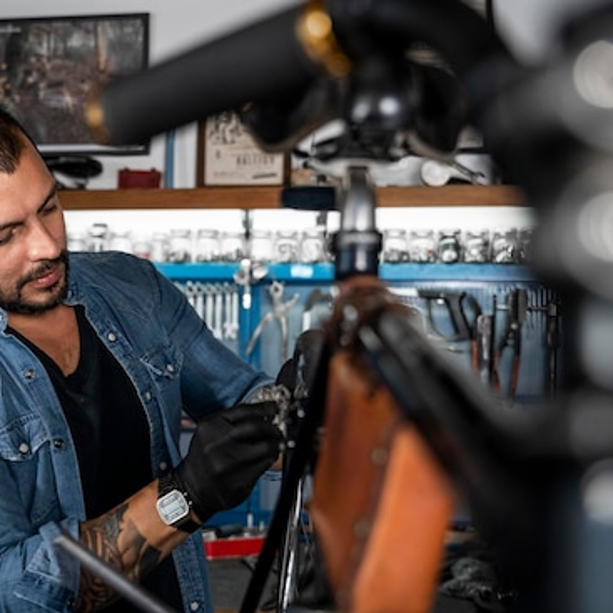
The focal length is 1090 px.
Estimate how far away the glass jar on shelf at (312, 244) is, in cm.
471.9
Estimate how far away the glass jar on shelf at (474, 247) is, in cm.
460.2
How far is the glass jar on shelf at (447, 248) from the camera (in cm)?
458.6
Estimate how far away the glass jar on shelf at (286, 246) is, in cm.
474.6
